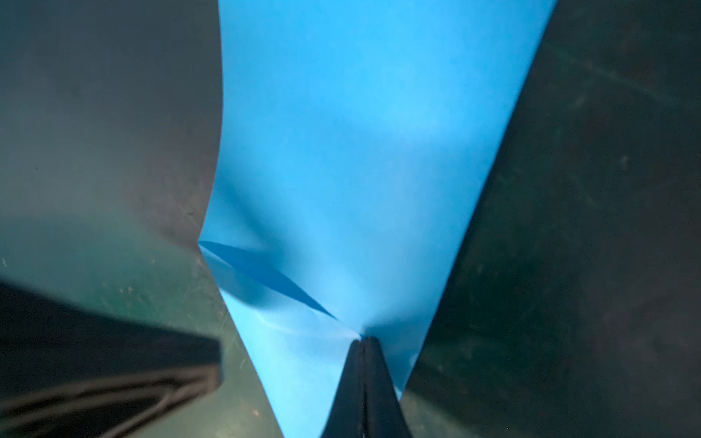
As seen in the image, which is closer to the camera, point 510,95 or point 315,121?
point 510,95

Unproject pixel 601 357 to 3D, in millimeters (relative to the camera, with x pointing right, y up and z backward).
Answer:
(66, -34, -68)

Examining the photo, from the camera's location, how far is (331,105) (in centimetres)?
8.0

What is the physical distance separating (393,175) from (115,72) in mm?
144

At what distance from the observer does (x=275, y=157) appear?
95mm

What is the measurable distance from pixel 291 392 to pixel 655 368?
0.411ft

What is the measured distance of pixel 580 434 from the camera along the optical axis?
0.07 meters

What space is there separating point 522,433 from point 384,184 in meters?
0.08

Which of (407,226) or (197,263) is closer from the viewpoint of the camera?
(407,226)

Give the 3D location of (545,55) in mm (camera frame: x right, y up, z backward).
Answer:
(46, 36, -58)

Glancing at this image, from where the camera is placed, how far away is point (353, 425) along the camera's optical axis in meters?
0.06

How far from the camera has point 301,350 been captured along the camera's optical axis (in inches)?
4.44

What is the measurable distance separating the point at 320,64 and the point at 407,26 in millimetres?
27

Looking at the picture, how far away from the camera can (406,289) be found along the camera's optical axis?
8.6 cm

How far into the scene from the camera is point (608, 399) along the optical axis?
0.07 m

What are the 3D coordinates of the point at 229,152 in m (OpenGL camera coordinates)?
(-0.048, 0.025, -0.104)

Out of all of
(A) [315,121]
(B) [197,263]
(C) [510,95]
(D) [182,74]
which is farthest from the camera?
(B) [197,263]

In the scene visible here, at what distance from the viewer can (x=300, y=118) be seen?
0.282 ft

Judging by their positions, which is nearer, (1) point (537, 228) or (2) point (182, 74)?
(1) point (537, 228)

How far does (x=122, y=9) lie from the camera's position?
0.374 feet

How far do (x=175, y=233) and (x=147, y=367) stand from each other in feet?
0.26

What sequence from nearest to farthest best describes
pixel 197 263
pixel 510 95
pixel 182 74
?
1. pixel 510 95
2. pixel 182 74
3. pixel 197 263

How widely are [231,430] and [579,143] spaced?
0.20m
